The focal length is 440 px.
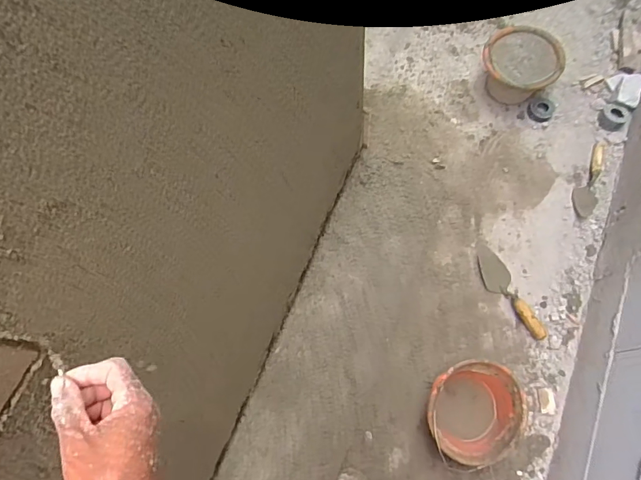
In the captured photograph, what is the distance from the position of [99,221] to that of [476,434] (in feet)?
3.699

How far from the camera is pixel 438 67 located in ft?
5.465

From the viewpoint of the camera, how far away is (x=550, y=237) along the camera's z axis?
137.3 centimetres

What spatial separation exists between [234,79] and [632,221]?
1.188 meters

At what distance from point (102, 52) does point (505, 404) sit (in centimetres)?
116.8

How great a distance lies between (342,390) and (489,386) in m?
0.400

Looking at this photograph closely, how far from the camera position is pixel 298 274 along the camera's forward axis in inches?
49.37

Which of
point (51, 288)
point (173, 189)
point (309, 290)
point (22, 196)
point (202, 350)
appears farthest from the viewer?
point (309, 290)

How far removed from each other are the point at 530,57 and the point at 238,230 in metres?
1.259

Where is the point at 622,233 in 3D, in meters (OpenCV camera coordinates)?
(0.844, -0.019, 1.224)

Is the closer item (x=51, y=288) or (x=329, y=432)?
(x=51, y=288)

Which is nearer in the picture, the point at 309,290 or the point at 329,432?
the point at 329,432

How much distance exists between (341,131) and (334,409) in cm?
76.6

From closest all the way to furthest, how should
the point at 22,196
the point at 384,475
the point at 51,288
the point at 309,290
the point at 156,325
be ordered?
the point at 22,196
the point at 51,288
the point at 156,325
the point at 384,475
the point at 309,290

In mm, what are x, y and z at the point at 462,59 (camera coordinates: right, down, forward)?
(537, -684, 1661)

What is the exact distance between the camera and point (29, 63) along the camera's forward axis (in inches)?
10.93

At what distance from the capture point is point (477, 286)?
1350 mm

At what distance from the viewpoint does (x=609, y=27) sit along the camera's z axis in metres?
1.627

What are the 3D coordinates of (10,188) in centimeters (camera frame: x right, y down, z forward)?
(-21.0, -3.5, 29.6)

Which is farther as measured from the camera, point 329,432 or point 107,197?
point 329,432

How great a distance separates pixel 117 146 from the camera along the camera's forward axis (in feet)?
1.242

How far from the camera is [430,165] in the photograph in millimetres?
1509

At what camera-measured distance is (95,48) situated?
32.0cm
